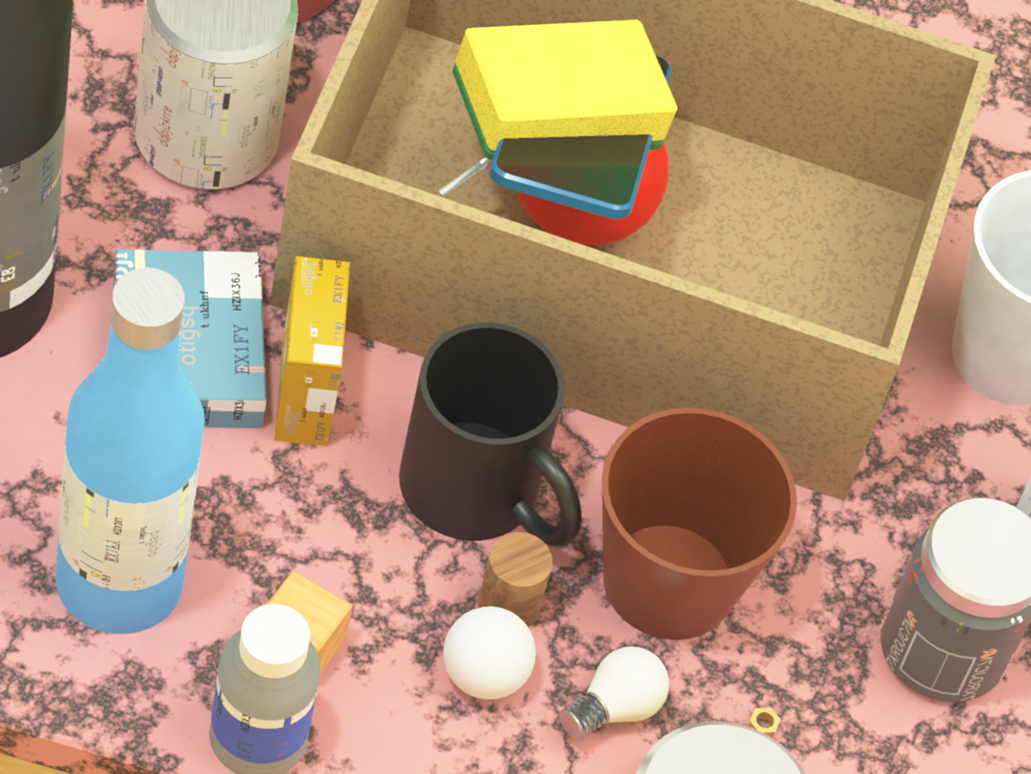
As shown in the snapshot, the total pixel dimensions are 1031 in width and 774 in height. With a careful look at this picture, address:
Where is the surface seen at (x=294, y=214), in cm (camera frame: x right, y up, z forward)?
(-10.6, 8.2, 181.0)

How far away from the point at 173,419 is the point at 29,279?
19.1 cm

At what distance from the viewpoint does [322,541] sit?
180.3 cm

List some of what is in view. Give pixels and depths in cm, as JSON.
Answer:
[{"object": "bulb", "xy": [619, 692], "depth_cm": 174.6}, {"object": "ball", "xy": [489, 653], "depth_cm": 173.5}]

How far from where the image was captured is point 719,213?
6.370 feet

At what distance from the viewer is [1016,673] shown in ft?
5.96

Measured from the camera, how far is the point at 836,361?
1.77 meters

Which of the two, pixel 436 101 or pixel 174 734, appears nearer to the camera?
pixel 174 734

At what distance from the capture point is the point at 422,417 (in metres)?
1.76

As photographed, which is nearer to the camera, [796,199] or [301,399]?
[301,399]

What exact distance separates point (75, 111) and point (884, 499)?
454mm

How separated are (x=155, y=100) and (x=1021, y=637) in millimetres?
497

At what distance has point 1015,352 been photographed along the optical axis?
1.86 metres

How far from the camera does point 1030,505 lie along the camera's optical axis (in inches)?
70.15

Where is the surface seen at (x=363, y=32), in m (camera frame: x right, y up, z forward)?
(-0.073, 0.171, 1.824)

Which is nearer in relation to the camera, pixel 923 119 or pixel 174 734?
pixel 174 734

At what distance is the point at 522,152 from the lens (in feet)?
5.93

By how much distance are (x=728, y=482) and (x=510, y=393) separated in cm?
11.3
